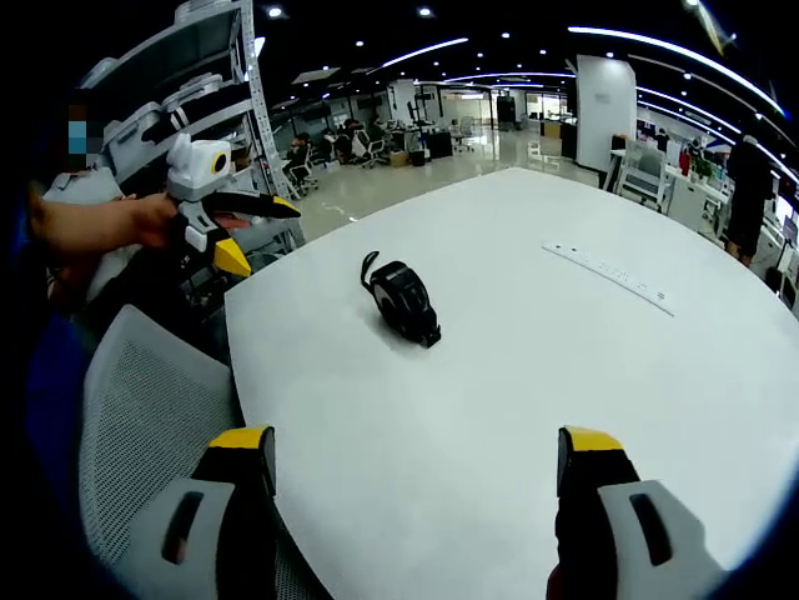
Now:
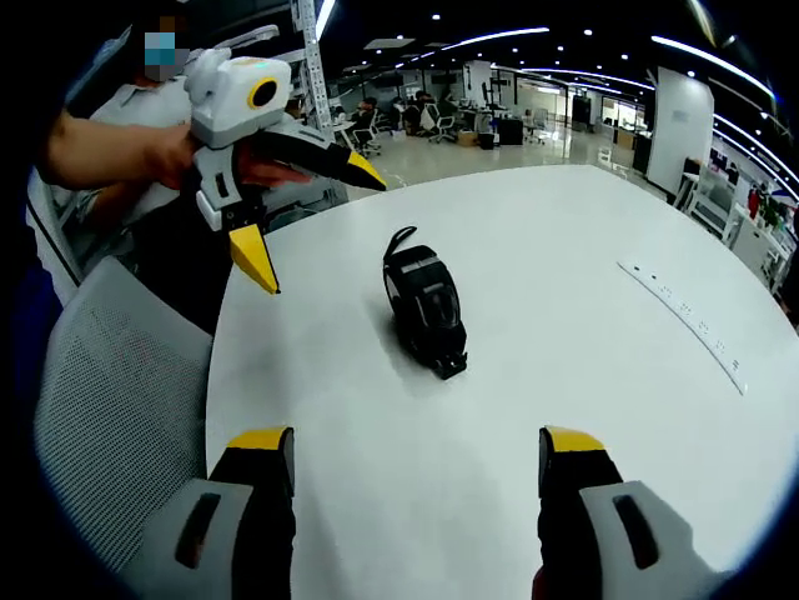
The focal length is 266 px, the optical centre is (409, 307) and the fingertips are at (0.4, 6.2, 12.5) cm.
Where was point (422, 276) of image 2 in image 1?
[401, 280]
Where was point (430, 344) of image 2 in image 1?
[413, 324]
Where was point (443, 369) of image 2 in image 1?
[426, 340]
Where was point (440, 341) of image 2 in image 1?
[420, 322]
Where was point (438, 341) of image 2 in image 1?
[420, 321]
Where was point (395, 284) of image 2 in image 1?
[383, 288]
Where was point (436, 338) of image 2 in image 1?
[418, 318]
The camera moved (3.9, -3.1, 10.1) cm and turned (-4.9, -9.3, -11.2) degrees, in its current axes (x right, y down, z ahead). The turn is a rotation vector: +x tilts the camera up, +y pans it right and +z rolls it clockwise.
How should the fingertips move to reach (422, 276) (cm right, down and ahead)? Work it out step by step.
Match in image 1: (401, 280)
Lens distortion: small
Without the rotation = (401, 280) rotated by (4.9, 9.3, 11.2) degrees = (452, 260)
Disparity in x = 452 − 422 = 30 px
Pixels from centre = 452 − 409 = 43 px
Depth = (focal length × move right − pixels from centre × move ahead) ÷ disparity = (266 × 3.9 − 43 × 10.1) ÷ 30 = (1037.4 − 434.3) ÷ 30 = 603.1 ÷ 30 = 20.1 cm
Right of the camera = (x − centre x) × depth ÷ focal length = (422 − 409) × 20.1 ÷ 266 = 1.0 cm
Down from the camera = (y − centre y) × depth ÷ focal length = (276 − 307) × 20.1 ÷ 266 = -2.3 cm
Offset = (right, down, depth) − fingertips = (1.0, -2.3, 20.1) − (0.4, 6.2, 12.5) = (0.6, -8.5, 7.6) cm
Between the fingers? no
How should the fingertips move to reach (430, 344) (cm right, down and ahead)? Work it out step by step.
Match in image 1: (413, 324)
Lens distortion: small
Without the rotation = (413, 324) rotated by (4.9, 9.3, 11.2) degrees = (455, 306)
Disparity in y = 306 − 344 = -38 px
Pixels from centre = 306 − 307 = -1 px
Depth = (focal length × move down − pixels from centre × move ahead) ÷ disparity = (266 × (-3.1) − (-1) × 10.1) ÷ (-38) = (-824.6 − (-10.1)) ÷ (-38) = -814.5 ÷ (-38) = 21.4 cm
Right of the camera = (x − centre x) × depth ÷ focal length = (430 − 409) × 21.4 ÷ 266 = 1.7 cm
Down from the camera = (y − centre y) × depth ÷ focal length = (344 − 307) × 21.4 ÷ 266 = 3.0 cm
Offset = (right, down, depth) − fingertips = (1.7, 3.0, 21.4) − (0.4, 6.2, 12.5) = (1.3, -3.2, 8.9) cm
Between the fingers? no
